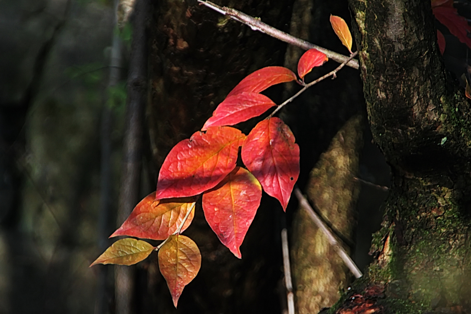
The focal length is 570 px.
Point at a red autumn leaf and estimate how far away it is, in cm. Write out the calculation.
Pixel: (272, 158)
Opposite edges: (263, 120), (285, 209)
Size in the image = √((285 - 263)² + (209 - 120)²) = 92 px
Physical size ≈ 7.6 cm
Distance from the camera = focal length · physical size / size in the image = 570 · 7.6 / 92 = 47.1 cm
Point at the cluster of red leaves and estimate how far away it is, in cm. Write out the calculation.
Pixel: (215, 179)
Opposite edges: (131, 264), (347, 28)
Size in the image = √((347 - 131)² + (264 - 28)²) = 320 px
Physical size ≈ 26.8 cm
Distance from the camera = focal length · physical size / size in the image = 570 · 26.8 / 320 = 47.7 cm
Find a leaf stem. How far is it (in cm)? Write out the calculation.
Pixel: (314, 82)
Opposite edges: (265, 118), (357, 53)
Size in the image = √((357 - 265)² + (118 - 53)²) = 113 px
Physical size ≈ 9.8 cm
Distance from the camera = focal length · physical size / size in the image = 570 · 9.8 / 113 = 49.4 cm
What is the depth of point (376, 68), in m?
0.455
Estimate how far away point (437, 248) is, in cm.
48.7
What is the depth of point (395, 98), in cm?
45.5
